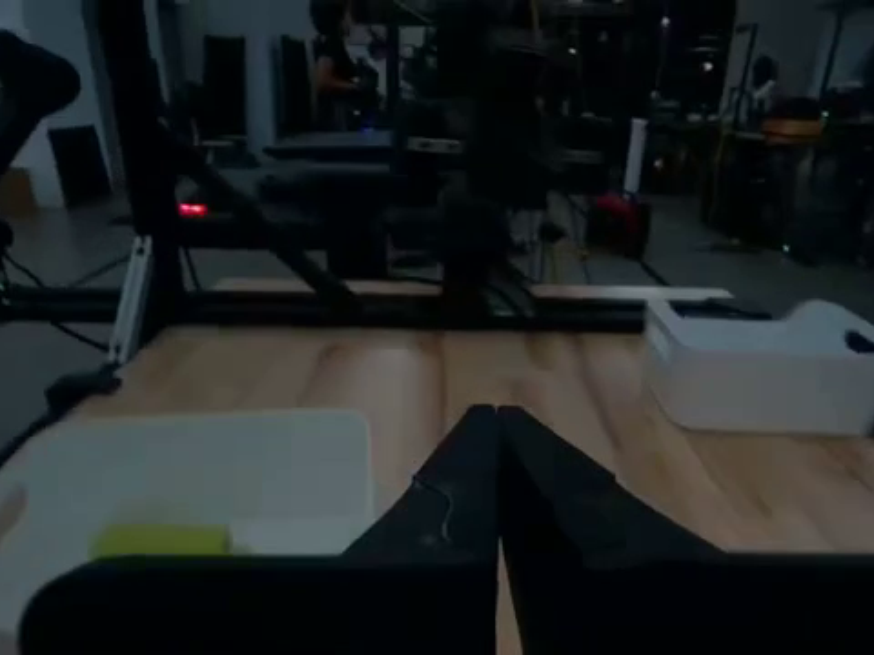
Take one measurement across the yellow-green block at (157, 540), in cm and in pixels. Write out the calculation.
Physical span ≈ 8.2 cm
Endpoints: (95, 542), (229, 538)
Span in the image = √((229 − 95)² + (542 − 538)²) = 134 px
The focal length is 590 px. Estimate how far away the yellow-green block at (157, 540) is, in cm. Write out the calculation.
Depth = focal length × physical span / span in the image = 590 × 8.2 / 134 = 36.1 cm
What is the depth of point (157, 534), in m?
0.352
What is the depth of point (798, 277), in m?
3.974
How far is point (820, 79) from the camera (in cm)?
453.1
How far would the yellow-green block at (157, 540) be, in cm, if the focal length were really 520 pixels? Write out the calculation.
Depth = focal length × physical span / span in the image = 520 × 8.2 / 134 = 31.8 cm
